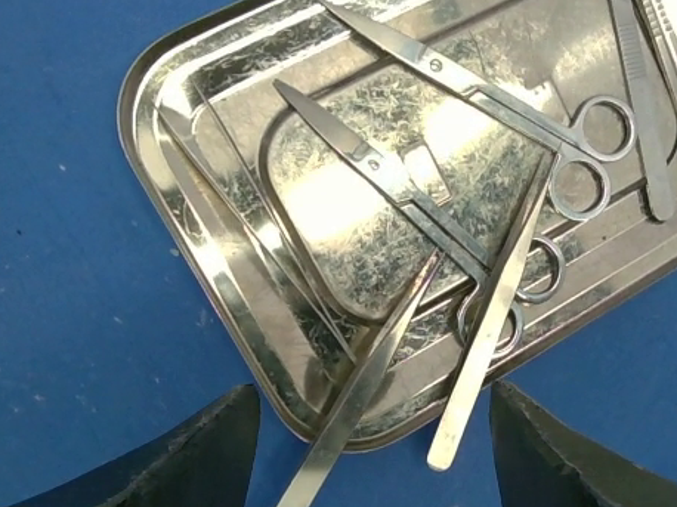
Q1. How far must the end effector move forward until its tips are level with the steel tray at (300, 275)?
A. 12 centimetres
B. 7 centimetres
A1. B

Q2. I'm aiming for the blue cloth at (74, 337): left or right from here?
A. right
B. left
A2. B

Q3. The steel tray at (300, 275) sideways from the fingers: how far?
A. left 3 centimetres
B. right 3 centimetres
A3. A

Q4. would 6 centimetres of forward travel leave the gripper short of the blue cloth at (74, 337)
A. Yes
B. No
A4. B

